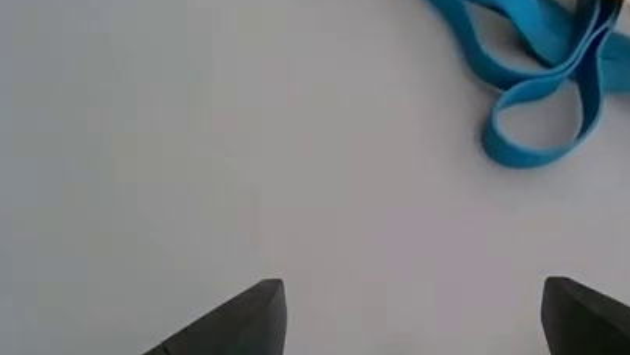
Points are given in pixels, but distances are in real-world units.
Query: How much distance lies between pixel (145, 75) and pixel (52, 352), point to point? No need to be exact.
Result: 10cm
Query: From pixel (5, 187), how far is pixel (86, 276)? No need to be exact.
Result: 4cm
Query: Camera-to-pixel (605, 45) range? No need to be exact.
Result: 22cm
Query: what's the real distance pixel (605, 45) to pixel (449, 111)
No need to be exact.
Result: 8cm
Query: What's the camera depth reading for pixel (432, 282)? No need to be exact.
Result: 18cm
Query: Looking at this photo, is pixel (449, 111) farther from the camera than pixel (52, 352)?
Result: yes
Query: Tell me which of pixel (86, 276) and pixel (145, 75) is more distant from the lens.
Result: pixel (145, 75)
